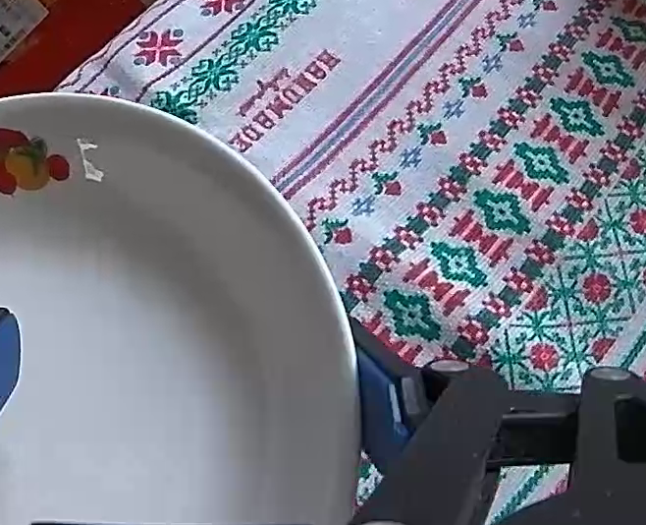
From the camera, how far is the spot at 586,51 (m)?
0.19
depth from camera for the spot at 543,360
Report lengths in m.
0.16
Distance of the spot at 444,298 from the lens (m)?
0.17
Tell me how far into the scene the spot at 343,278 sits, measured from the camera. Report lengths in m.
0.18
So which is further, the spot at 241,49 or the spot at 369,220?
spot at 241,49
Estimate the distance from the camera to the spot at 598,223. Report lengths in m.
0.17
How far is it from the spot at 598,223 over to the spot at 369,220 (m)?
0.06
